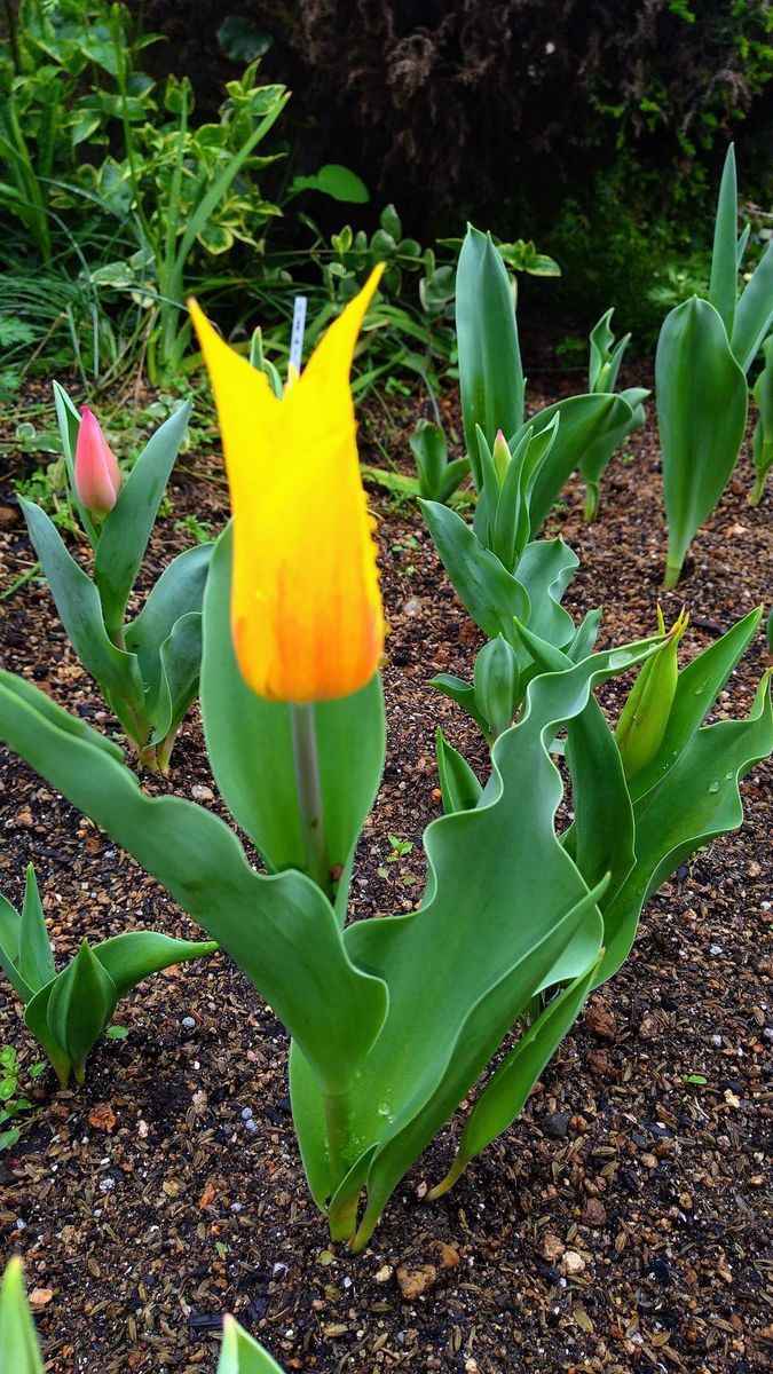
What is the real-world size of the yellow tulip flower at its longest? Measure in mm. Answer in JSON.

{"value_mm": 79}

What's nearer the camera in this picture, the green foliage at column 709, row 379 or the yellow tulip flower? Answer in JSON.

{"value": "yellow tulip flower"}

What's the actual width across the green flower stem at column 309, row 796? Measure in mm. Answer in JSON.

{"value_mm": 5}

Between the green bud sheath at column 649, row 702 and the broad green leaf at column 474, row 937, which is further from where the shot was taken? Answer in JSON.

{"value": "green bud sheath"}

